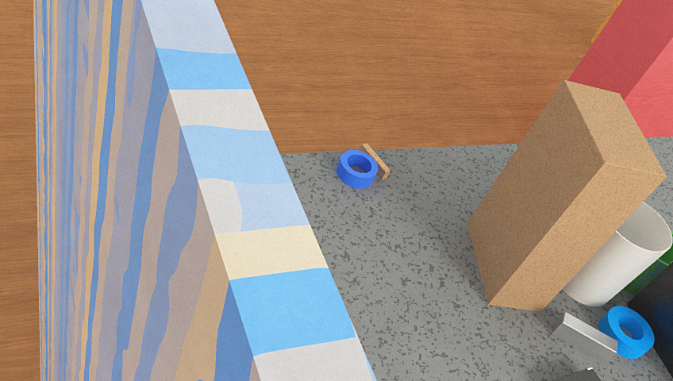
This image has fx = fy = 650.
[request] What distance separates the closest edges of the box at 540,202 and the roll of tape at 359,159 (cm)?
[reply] 12.9 centimeters
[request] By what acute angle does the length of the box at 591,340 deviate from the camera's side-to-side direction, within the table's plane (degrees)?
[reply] 25 deg
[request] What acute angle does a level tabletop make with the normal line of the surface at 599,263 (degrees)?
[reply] 3 deg
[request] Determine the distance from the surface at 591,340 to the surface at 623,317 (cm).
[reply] 7.8 centimeters
